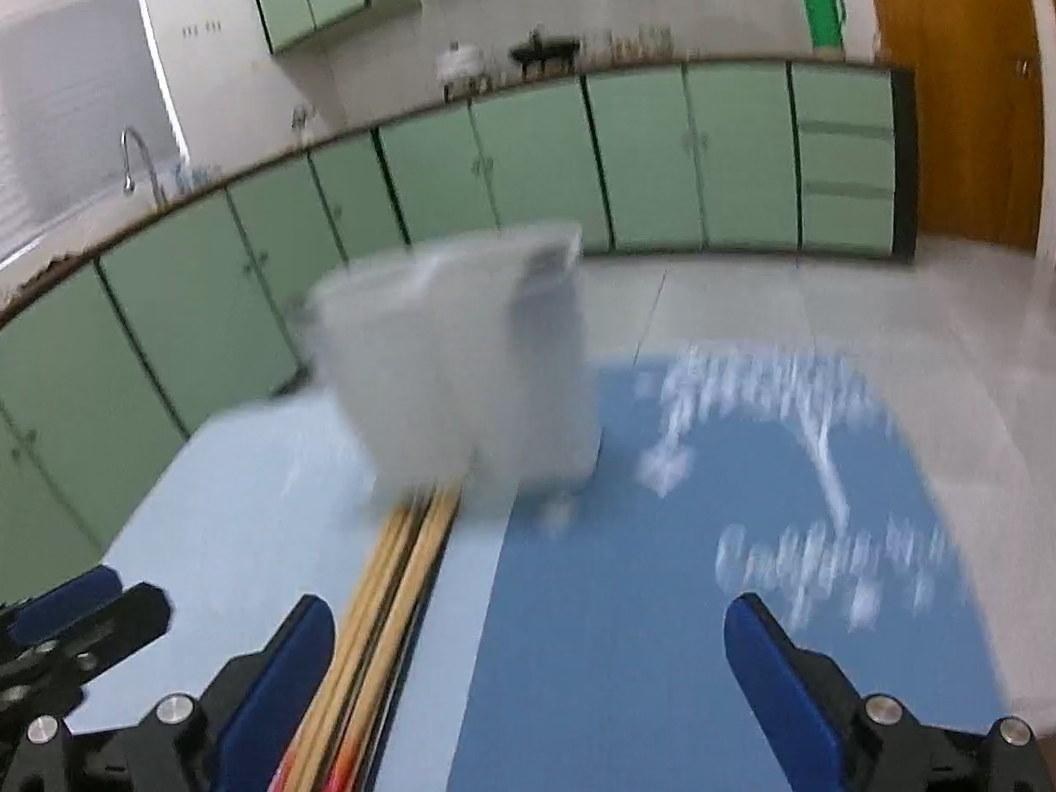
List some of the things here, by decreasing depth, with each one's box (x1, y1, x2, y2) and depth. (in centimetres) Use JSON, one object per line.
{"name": "green cabinet", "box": [379, 104, 497, 243], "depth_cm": 192.8}
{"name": "green cabinet", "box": [309, 132, 405, 260], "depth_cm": 182.4}
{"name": "green cabinet", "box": [471, 78, 610, 251], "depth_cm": 175.9}
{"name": "green cabinet", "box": [587, 68, 703, 249], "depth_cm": 160.4}
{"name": "green cabinet", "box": [227, 157, 343, 317], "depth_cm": 153.1}
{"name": "green cabinet", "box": [686, 64, 798, 248], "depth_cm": 142.9}
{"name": "green cabinet", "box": [101, 193, 296, 431], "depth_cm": 126.0}
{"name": "white plastic container", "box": [307, 249, 475, 494], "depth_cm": 24.0}
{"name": "white plastic container", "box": [419, 223, 600, 485], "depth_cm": 22.1}

